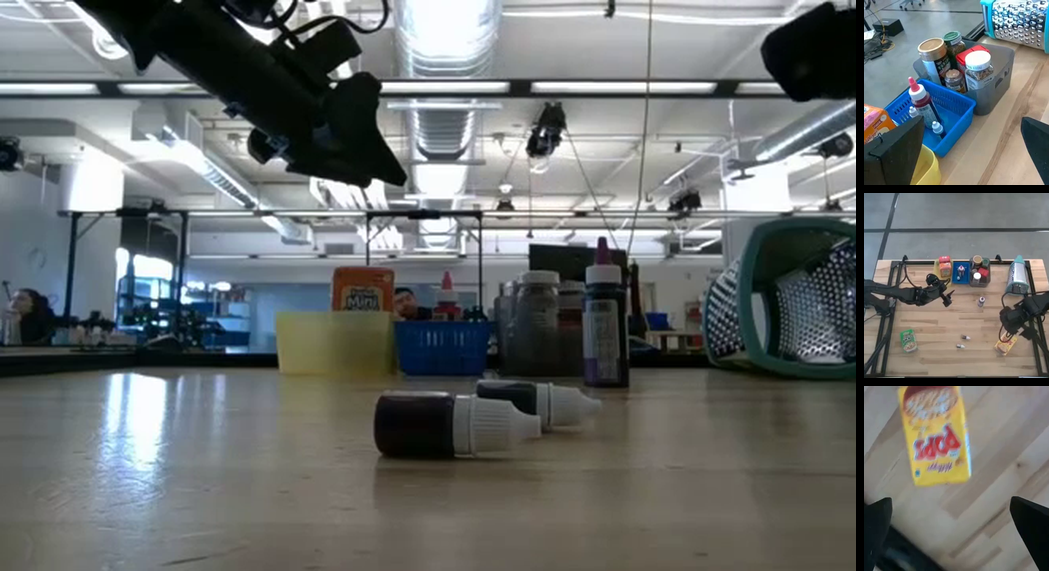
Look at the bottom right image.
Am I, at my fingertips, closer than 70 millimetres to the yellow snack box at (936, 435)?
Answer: nope
